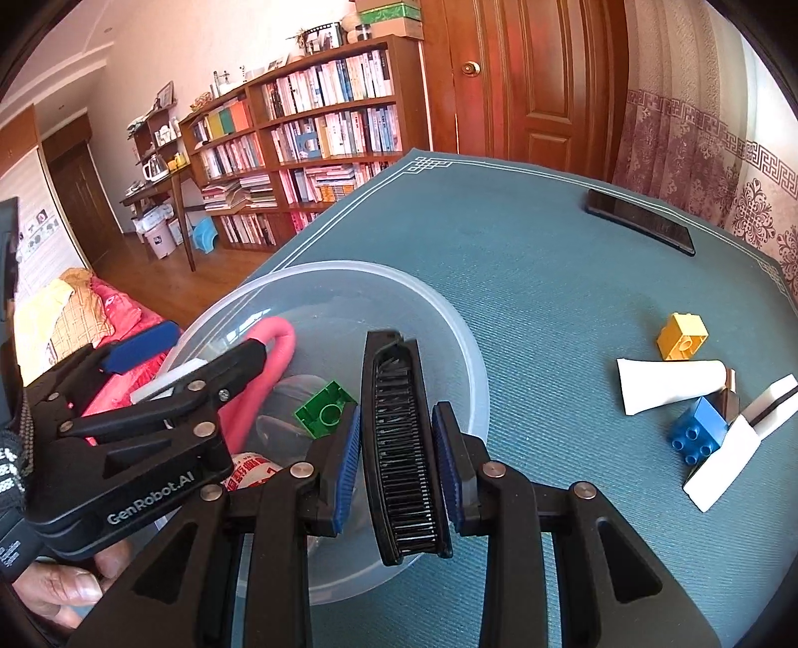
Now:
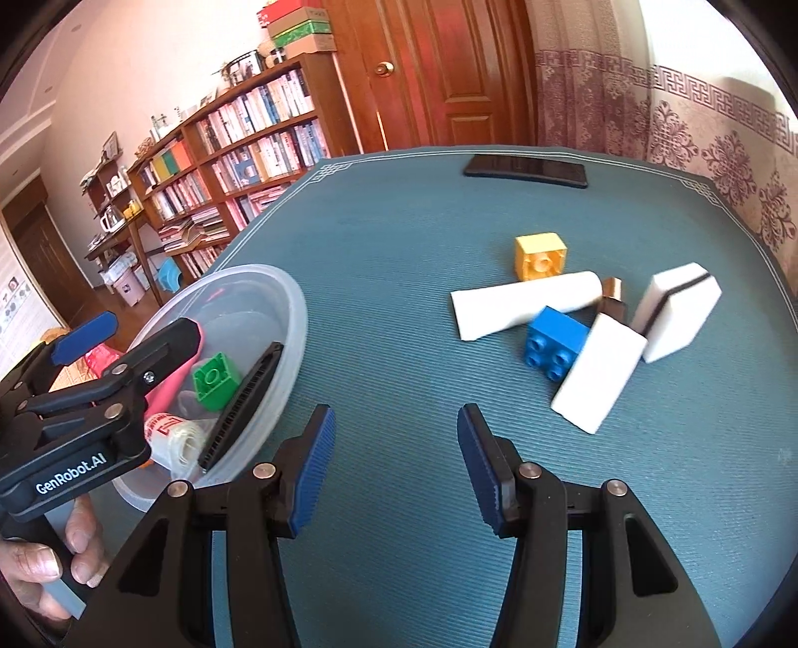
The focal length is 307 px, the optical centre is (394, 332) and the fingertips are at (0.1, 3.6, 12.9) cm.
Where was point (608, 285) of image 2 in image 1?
[728, 376]
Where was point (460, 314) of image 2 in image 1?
[624, 386]
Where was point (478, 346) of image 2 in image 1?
[633, 420]
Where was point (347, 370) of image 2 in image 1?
[515, 430]
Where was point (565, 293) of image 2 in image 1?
[703, 379]
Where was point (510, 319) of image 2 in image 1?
[665, 399]
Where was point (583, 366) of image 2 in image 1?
[718, 457]
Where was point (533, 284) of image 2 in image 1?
[683, 366]
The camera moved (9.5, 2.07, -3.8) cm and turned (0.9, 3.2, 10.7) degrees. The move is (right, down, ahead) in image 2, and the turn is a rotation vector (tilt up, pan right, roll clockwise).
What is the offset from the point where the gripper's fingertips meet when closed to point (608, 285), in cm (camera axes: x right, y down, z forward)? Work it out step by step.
Match in image 1: (728, 376)
Lens distortion: too large to triangulate
Depth ~ 17.0 cm
Right of the camera ~ 14.6 cm
Down from the camera ~ -3.2 cm
Offset = (right, down, depth) - fingertips = (14.6, -3.2, 17.0) - (0.1, 3.6, 12.9) = (14.5, -6.8, 4.1) cm
Would closing now pinch that exact spot? no
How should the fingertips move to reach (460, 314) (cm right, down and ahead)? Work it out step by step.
Match in image 1: (624, 386)
Lens distortion: too large to triangulate
Depth ~ 19.4 cm
Right of the camera = (x - centre x) * depth / focal length = (460 - 394) * 19.4 / 307 = 4.2 cm
Down from the camera = (y - centre y) * depth / focal length = (314 - 332) * 19.4 / 307 = -1.1 cm
Offset = (right, down, depth) - fingertips = (4.2, -1.1, 19.4) - (0.1, 3.6, 12.9) = (4.1, -4.7, 6.5) cm
Would closing now pinch that exact spot? no
